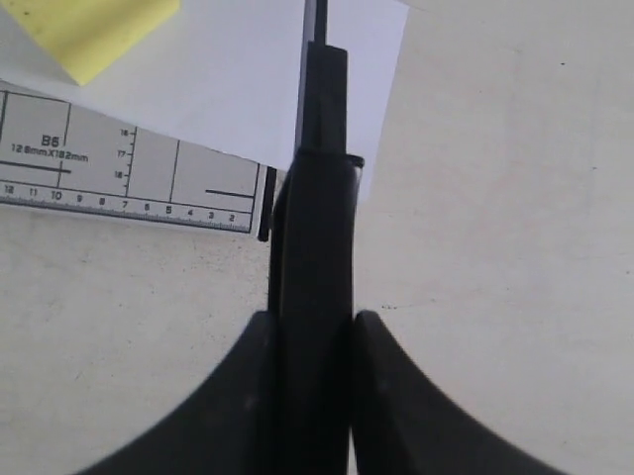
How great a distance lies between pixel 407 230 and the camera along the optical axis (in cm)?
29.4

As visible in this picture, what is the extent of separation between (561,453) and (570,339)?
0.070m

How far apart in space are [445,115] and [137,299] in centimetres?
20.9

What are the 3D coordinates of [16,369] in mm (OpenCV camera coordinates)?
(-157, 80, 258)

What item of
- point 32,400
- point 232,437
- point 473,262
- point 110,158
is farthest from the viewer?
point 473,262

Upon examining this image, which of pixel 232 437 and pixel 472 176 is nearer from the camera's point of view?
pixel 232 437

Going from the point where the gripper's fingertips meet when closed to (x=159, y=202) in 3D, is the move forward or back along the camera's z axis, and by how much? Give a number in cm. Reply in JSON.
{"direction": "forward", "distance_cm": 11.5}

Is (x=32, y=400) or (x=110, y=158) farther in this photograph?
(x=32, y=400)

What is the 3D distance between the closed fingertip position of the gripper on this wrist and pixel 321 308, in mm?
20

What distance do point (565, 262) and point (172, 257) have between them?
0.239 meters

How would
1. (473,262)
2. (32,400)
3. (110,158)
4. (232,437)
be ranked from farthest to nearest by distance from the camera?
(473,262)
(32,400)
(110,158)
(232,437)

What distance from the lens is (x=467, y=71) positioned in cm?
30.3

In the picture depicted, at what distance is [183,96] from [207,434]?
0.197m

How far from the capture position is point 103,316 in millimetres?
265

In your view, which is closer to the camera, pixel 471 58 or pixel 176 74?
pixel 176 74

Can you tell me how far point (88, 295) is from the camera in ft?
0.867

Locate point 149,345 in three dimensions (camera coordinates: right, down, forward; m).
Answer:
(-0.091, 0.071, 0.268)

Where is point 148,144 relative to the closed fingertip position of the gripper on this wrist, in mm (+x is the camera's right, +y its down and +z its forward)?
(-80, -66, 114)

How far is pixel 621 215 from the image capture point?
1.039ft

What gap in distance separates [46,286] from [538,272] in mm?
285

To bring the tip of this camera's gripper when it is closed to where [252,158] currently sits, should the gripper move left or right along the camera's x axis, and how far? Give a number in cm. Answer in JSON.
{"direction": "left", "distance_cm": 3.1}

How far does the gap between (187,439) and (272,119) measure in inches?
7.62

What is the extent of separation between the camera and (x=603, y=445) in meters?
0.309

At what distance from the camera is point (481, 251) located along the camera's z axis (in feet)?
0.987

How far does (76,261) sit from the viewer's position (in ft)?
0.866

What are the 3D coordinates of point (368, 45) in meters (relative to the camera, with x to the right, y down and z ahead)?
(0.031, -0.103, 0.293)

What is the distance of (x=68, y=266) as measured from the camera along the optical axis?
10.36 inches
